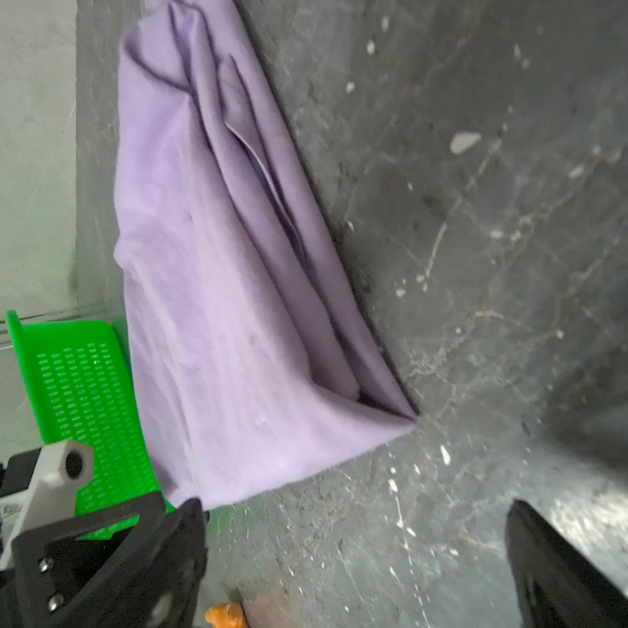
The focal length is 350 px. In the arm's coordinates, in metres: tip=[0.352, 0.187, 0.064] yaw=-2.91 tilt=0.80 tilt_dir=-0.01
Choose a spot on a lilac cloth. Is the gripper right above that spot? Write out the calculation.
Lilac cloth: at (258, 365)
Going straight down, the gripper lands at: (450, 431)
Gap right in the picture ≈ -0.069 m
Gap up in the picture ≈ 0.015 m
Picture right, in the arm's axes = (cos(yaw), sin(yaw)) = (cos(-2.91), sin(-2.91)) = (-0.973, -0.230)
Picture up, in the arm's axes = (-sin(yaw), cos(yaw)) = (0.230, -0.973)
Move = gap right × picture right + gap up × picture up = -0.069 × (-0.973, -0.230) + 0.015 × (0.230, -0.973) = (0.071, 0.001) m
Target = tip + move = (0.352, 0.187) + (0.071, 0.001) = (0.423, 0.188) m
Length of the move = √(0.071² + 0.001²) = 0.071 m
Lined up (within 0.02 m)? 0.071 ≥ 0.02, so no
